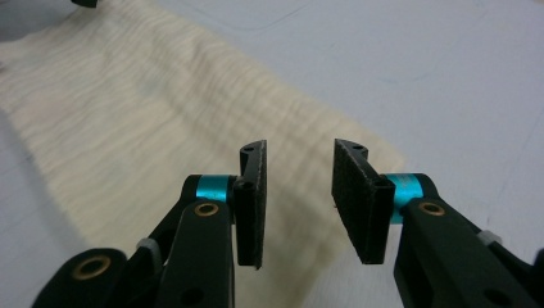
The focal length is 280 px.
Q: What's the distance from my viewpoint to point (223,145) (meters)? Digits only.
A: 0.171
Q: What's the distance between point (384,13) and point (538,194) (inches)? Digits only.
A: 7.6
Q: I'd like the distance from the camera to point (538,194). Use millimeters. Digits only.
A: 147
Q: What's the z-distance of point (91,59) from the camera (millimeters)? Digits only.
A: 226
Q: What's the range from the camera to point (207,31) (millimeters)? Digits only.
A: 247
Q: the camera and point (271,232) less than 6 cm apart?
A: no
